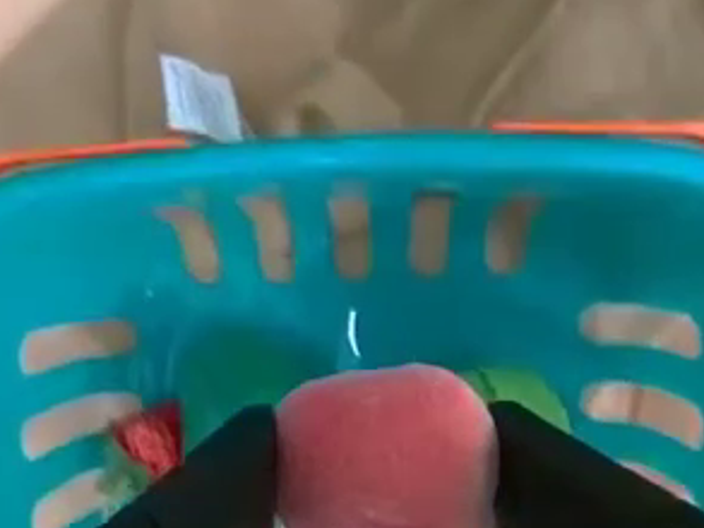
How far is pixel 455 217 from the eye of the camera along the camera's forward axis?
0.259 m

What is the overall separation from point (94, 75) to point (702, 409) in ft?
0.738

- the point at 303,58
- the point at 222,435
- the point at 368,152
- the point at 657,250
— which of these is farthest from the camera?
the point at 303,58

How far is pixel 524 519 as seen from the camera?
3.38 inches

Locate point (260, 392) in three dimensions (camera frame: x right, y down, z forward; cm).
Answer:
(-3.0, 4.2, 25.3)

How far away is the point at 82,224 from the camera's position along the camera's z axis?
0.672 ft

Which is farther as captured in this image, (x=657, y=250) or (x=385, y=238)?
(x=385, y=238)

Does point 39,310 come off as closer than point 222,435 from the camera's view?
No

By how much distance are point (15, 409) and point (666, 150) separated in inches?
7.45

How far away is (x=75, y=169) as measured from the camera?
17.6 cm

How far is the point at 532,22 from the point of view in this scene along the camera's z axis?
25.1cm

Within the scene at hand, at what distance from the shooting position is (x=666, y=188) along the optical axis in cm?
18.5

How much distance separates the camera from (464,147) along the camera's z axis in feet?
0.553

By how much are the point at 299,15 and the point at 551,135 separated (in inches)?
4.80

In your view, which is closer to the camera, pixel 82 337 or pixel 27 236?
pixel 27 236

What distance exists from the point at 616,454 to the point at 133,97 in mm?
206

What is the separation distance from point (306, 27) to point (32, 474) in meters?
0.168

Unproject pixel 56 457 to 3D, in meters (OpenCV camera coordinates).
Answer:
(-0.096, 0.063, 0.246)

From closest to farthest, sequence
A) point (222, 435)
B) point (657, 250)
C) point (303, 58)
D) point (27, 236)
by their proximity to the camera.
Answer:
1. point (222, 435)
2. point (27, 236)
3. point (657, 250)
4. point (303, 58)

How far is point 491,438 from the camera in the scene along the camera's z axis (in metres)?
0.095

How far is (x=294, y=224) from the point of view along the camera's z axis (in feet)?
0.855

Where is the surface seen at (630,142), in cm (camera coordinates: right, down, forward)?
(6.1, -2.6, 17.4)

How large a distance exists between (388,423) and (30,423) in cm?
17.7
